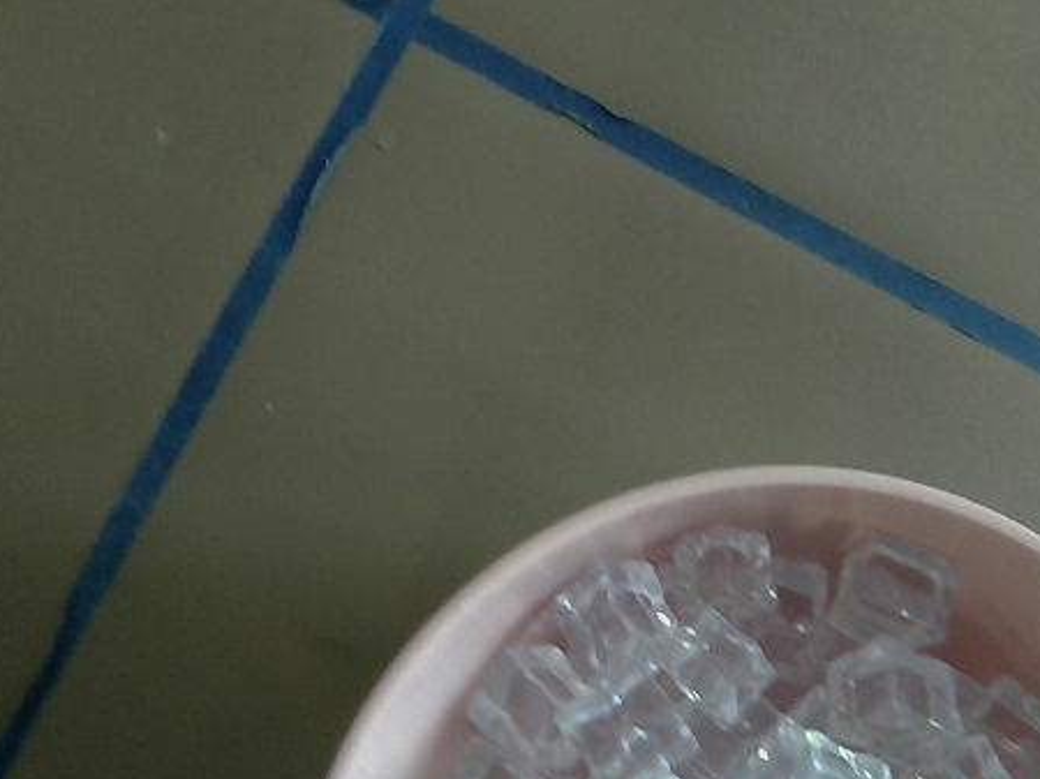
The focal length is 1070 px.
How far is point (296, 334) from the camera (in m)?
0.32
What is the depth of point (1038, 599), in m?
0.25
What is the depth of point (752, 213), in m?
0.33
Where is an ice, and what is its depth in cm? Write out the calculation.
Pixel: (897, 588)
Opposite edges: (839, 584), (949, 599)
Size in the image = sqrt((949 - 839)^2 + (599 - 584)^2) = 111 px
Real size ≈ 2.7 cm
Distance = focal length * real size / size in the image = 1070 * 2.7 / 111 = 26.0 cm
